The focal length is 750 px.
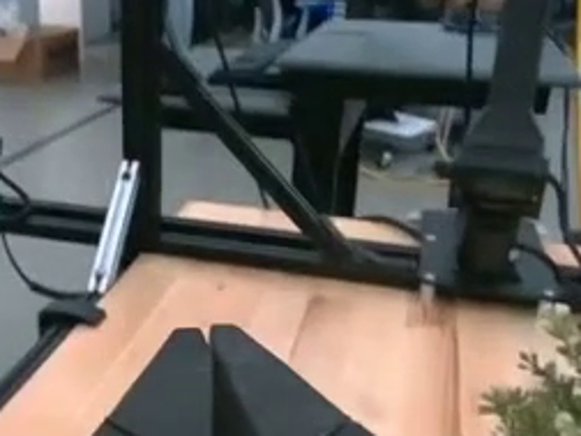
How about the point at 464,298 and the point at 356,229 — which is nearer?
the point at 464,298

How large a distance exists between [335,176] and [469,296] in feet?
1.89

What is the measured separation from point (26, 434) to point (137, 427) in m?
0.51

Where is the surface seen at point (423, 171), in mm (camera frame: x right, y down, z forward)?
(654, -236, 4088)

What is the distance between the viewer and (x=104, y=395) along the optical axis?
58.1cm

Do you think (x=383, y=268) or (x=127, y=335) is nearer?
(x=127, y=335)

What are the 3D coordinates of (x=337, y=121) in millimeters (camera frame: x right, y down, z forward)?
(71, -161, 1291)

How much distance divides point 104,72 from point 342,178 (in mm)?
4957

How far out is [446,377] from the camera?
25.69 inches

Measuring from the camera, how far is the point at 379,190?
376.8 centimetres

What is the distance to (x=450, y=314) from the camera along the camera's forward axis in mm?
759

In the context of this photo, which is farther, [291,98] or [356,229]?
[291,98]

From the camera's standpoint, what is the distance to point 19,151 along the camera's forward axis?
3.98 m

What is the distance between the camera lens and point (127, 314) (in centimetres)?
70.6

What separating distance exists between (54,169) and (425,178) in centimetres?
188.2

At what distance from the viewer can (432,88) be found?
3.968 ft

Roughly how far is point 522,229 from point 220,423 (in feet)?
2.70

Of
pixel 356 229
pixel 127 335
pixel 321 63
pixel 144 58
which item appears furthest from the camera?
pixel 321 63

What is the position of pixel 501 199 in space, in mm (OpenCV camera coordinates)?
(193, -17, 762)

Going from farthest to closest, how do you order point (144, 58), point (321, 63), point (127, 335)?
point (321, 63), point (144, 58), point (127, 335)

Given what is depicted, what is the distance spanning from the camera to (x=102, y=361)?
2.058 ft

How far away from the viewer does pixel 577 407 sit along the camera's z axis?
31.9 cm

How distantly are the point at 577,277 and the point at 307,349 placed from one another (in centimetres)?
31.1
